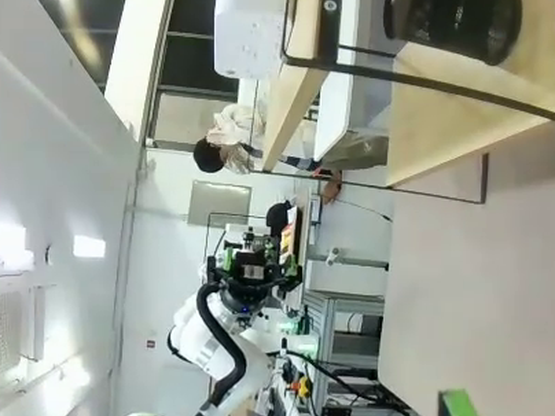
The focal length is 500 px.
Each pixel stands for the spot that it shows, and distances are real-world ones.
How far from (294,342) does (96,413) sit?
3.339m

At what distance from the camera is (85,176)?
4086mm

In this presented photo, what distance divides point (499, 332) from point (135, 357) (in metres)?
5.485

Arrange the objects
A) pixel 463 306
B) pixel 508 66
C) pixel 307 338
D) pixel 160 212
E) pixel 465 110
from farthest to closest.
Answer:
1. pixel 160 212
2. pixel 307 338
3. pixel 463 306
4. pixel 465 110
5. pixel 508 66

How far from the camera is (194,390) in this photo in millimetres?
5561

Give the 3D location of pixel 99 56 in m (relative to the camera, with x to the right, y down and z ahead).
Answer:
(-1.934, -1.684, 5.037)

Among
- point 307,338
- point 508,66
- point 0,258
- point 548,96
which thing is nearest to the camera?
point 548,96

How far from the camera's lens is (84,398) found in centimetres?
425.8

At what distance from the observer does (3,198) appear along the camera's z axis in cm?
271.1

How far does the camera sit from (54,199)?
136.87 inches

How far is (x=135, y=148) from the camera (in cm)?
544.4

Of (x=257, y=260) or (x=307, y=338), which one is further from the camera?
(x=307, y=338)

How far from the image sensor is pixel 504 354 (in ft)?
1.934

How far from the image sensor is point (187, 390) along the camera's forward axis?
5545 millimetres

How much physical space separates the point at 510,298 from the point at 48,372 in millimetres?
3744

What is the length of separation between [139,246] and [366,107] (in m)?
4.185

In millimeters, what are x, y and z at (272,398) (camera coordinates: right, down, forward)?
(-33, 1192, 2943)

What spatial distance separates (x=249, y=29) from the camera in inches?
17.65

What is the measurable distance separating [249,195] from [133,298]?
1813 millimetres

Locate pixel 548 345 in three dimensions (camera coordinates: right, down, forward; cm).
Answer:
(31.7, 15.4, 50.2)

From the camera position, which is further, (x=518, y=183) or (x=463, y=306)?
(x=463, y=306)

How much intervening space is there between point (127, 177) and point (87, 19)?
6.101 feet

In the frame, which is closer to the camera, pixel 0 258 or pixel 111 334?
pixel 0 258
